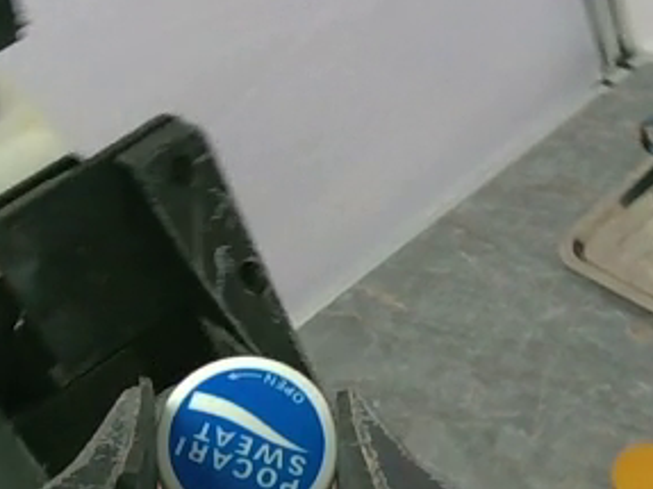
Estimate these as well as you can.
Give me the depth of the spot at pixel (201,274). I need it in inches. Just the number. 8.8
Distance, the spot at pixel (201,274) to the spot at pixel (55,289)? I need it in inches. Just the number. 1.5
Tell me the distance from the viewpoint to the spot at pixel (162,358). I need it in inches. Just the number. 9.8
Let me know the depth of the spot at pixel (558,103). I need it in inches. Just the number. 40.4
